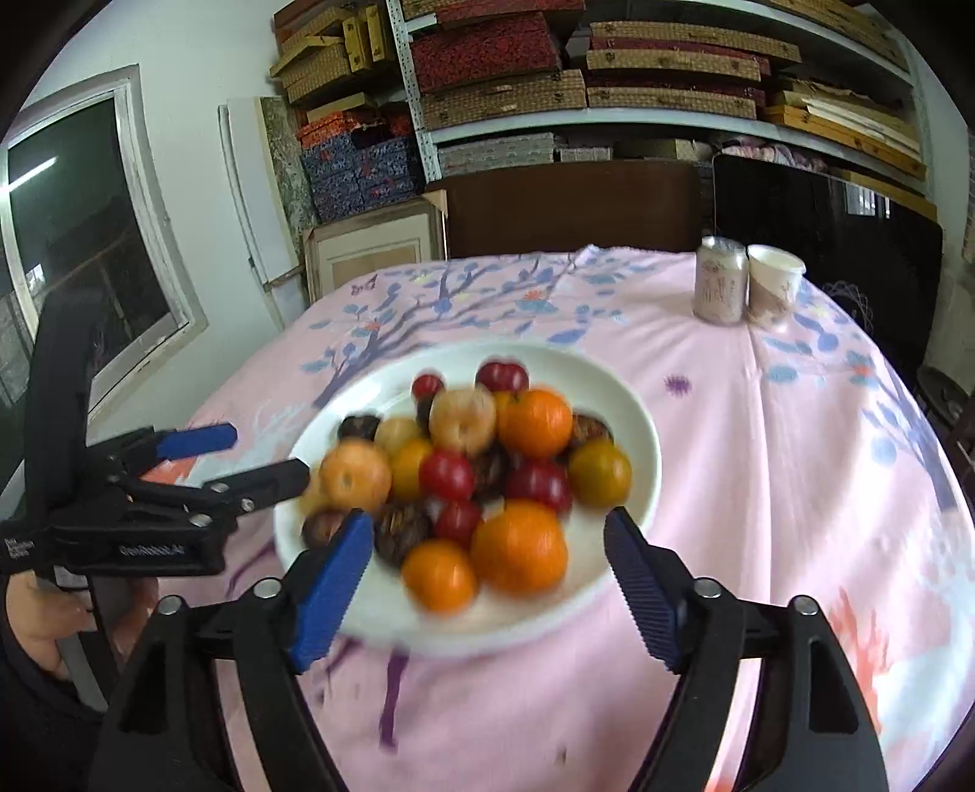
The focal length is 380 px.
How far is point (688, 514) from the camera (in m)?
0.202
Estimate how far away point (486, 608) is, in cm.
17.4
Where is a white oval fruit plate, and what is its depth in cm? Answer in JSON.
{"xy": [384, 617], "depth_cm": 17.4}
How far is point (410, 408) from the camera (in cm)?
31.3
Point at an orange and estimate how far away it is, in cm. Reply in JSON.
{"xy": [519, 551], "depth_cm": 16.0}
